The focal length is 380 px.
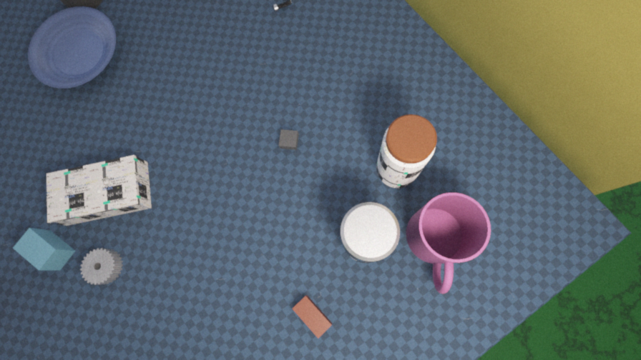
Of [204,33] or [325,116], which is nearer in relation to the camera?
[325,116]

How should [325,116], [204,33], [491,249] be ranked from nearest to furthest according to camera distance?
[491,249]
[325,116]
[204,33]

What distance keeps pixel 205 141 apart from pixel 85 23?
0.31 meters

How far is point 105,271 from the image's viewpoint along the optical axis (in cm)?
53.5

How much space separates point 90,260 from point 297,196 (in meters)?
0.31

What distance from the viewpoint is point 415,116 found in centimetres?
42.9

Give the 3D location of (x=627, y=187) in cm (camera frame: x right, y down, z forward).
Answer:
(115.1, 2.8, 142.1)

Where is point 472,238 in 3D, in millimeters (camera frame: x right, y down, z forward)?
(191, 73, 477)

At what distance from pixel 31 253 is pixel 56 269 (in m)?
0.04

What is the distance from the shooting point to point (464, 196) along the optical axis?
0.44 metres

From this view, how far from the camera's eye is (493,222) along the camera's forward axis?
0.53 meters

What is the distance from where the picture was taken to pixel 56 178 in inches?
21.74

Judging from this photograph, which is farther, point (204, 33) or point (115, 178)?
point (204, 33)

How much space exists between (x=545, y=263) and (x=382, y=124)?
0.29 meters

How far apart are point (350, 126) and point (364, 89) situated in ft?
0.21

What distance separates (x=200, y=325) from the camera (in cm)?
52.8

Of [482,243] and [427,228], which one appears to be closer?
[482,243]

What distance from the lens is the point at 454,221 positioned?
53.1 centimetres

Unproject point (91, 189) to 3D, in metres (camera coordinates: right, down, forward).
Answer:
(-0.329, 0.014, 0.544)

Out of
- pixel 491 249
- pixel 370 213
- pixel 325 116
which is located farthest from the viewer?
pixel 325 116

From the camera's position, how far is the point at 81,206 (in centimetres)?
53.9

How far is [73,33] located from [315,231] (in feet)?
1.77

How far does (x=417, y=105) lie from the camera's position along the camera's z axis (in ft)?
1.90
